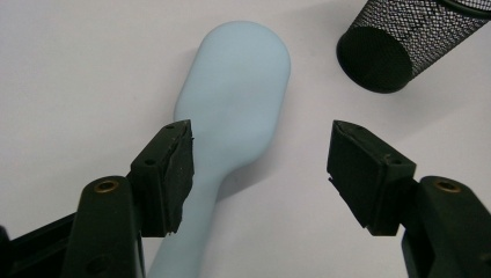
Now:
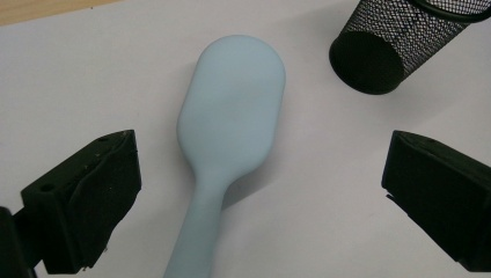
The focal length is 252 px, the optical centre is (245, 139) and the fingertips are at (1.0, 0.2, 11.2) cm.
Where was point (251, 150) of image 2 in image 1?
[251, 141]
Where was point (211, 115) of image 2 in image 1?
[211, 102]
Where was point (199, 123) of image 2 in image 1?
[198, 110]
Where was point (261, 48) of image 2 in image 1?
[267, 35]
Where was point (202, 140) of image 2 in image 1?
[200, 128]
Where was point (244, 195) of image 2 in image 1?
[241, 188]
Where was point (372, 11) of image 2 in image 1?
[385, 2]
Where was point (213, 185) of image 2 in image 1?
[210, 174]
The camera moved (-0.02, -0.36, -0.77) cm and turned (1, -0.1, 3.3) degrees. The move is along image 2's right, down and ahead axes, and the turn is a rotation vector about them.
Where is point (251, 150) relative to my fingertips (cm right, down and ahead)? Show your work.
Match in image 1: (251, 141)
Lens distortion: small
Without the rotation = (251, 141) rotated by (-1, 0.1, -3.3) degrees = (252, 145)
Parallax in y = 145 − 150 = -5 px, too small to triangulate
Depth by eye ≈ 17.7 cm
Right of the camera = (x − centre x) × depth / focal length = (251 − 245) × 17.7 / 252 = 0.4 cm
Down from the camera = (y − centre y) × depth / focal length = (150 − 139) × 17.7 / 252 = 0.8 cm
Offset = (right, down, depth) − fingertips = (0.4, 0.8, 17.7) − (1.0, 0.2, 11.2) = (-0.6, 0.6, 6.5) cm
Between the fingers? no
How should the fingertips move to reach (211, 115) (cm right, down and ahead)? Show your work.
Match in image 1: (211, 102)
Lens distortion: small
Without the rotation = (211, 102) rotated by (-1, 0.1, -3.3) degrees = (210, 108)
Parallax in y = 108 − 115 = -7 px, too small to triangulate
Depth by eye ≈ 17.8 cm
Right of the camera = (x − centre x) × depth / focal length = (211 − 245) × 17.8 / 252 = -2.4 cm
Down from the camera = (y − centre y) × depth / focal length = (115 − 139) × 17.8 / 252 = -1.7 cm
Offset = (right, down, depth) − fingertips = (-2.4, -1.7, 17.8) − (1.0, 0.2, 11.2) = (-3.4, -1.9, 6.6) cm
Between the fingers? no
